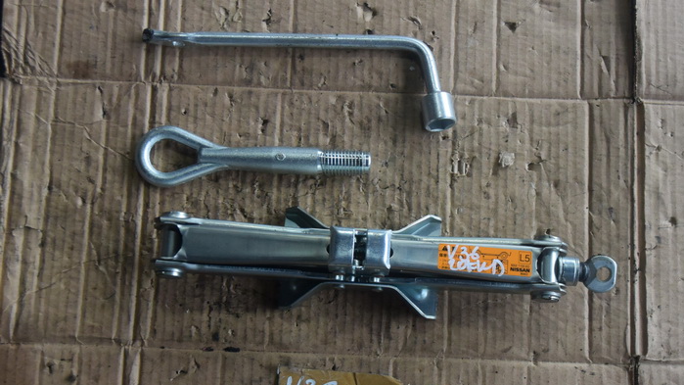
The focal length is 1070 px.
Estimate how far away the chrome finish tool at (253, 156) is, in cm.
94.9
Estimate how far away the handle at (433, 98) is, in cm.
95.8
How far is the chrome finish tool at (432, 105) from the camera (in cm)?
95.8
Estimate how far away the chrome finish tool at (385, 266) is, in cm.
91.3
